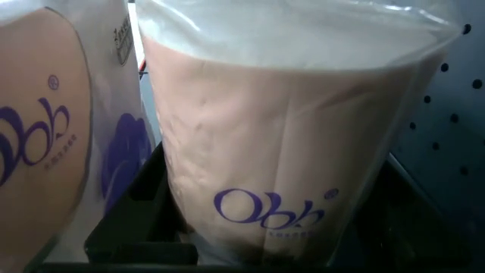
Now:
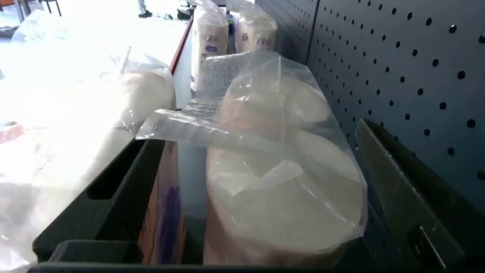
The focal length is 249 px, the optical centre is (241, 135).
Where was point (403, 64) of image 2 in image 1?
out of view
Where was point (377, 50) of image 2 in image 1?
out of view
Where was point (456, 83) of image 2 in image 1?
out of view
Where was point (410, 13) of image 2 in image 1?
out of view
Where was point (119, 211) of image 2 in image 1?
on the gripper
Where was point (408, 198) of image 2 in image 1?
on the gripper
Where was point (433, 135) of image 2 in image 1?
[478, 27]
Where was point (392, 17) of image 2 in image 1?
out of view
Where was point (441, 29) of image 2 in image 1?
out of view
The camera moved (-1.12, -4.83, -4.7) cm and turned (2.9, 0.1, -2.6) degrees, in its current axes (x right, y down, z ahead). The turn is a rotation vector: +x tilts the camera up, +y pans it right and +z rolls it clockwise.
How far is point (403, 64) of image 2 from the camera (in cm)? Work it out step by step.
In image 1: out of view, so can't triangulate
Depth by eye ≈ 22.5 cm
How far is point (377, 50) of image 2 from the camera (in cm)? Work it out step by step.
In image 1: out of view, so can't triangulate
Depth by eye ≈ 26.2 cm
